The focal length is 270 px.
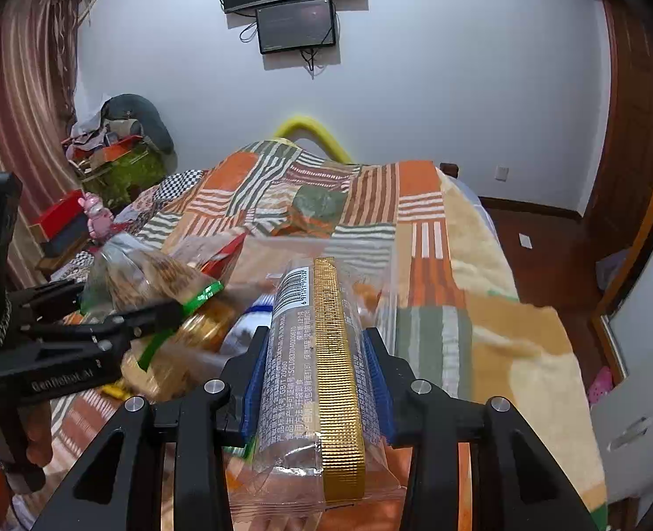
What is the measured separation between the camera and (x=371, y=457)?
64 mm

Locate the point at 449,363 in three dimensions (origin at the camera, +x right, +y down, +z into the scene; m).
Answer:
(0.109, 0.086, 0.213)

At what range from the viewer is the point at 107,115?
112.7cm

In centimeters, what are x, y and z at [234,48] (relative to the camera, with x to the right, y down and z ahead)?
(-48.5, -119.6, 107.5)

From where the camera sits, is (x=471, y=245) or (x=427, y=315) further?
(x=471, y=245)

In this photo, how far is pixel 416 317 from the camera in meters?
0.26

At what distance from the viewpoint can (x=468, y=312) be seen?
0.833 ft

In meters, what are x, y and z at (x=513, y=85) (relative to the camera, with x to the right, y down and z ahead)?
(1.074, -1.022, 1.013)

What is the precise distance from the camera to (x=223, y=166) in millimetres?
723

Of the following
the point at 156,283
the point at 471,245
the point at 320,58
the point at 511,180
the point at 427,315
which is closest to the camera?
the point at 156,283

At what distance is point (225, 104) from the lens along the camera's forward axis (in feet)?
4.28

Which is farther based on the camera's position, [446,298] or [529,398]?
[446,298]

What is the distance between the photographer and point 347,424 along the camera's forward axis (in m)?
0.07

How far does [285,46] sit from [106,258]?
1.40 m

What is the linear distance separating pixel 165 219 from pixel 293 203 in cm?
33.8

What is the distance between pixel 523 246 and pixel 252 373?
163.1cm

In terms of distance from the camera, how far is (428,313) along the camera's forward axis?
0.856 feet

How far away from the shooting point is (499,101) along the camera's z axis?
1.11 metres

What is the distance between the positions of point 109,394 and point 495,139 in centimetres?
186.8

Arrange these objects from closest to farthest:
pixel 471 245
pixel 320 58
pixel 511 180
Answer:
pixel 471 245, pixel 320 58, pixel 511 180

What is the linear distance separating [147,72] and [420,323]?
1968 millimetres

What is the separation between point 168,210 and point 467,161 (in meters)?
1.56

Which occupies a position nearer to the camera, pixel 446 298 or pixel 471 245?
pixel 446 298
